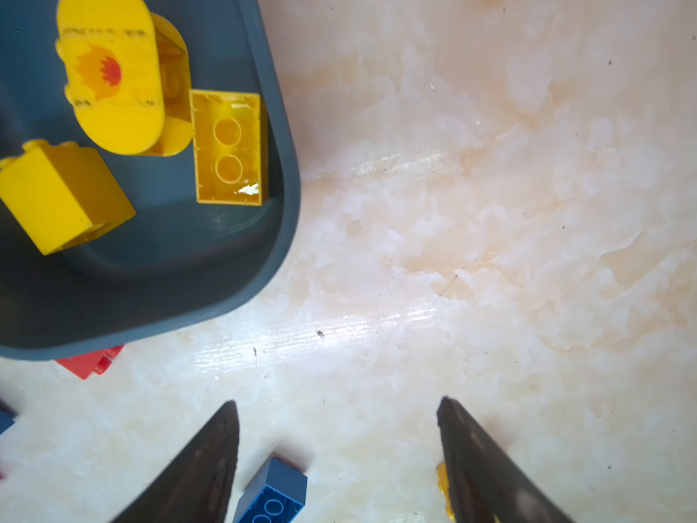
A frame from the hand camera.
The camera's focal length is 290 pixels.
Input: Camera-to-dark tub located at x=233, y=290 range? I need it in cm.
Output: 11.7
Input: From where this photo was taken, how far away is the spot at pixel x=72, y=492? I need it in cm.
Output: 22.3
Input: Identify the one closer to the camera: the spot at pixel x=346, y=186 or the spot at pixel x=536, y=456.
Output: spot at pixel x=346, y=186
